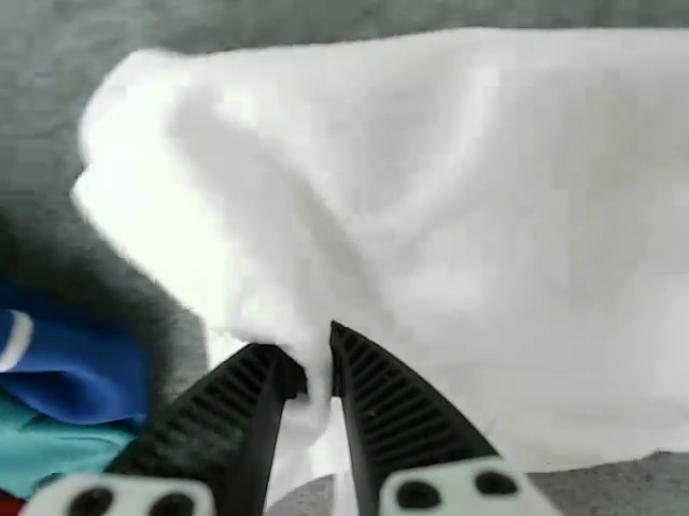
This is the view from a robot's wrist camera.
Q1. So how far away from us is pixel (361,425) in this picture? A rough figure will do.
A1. 0.09m

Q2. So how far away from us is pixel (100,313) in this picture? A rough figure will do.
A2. 0.16m

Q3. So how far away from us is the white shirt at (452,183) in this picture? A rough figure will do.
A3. 0.14m

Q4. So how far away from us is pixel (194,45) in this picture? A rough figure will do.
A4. 0.12m

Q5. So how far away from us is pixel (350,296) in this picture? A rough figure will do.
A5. 0.14m

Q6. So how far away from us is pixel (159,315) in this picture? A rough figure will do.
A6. 0.16m

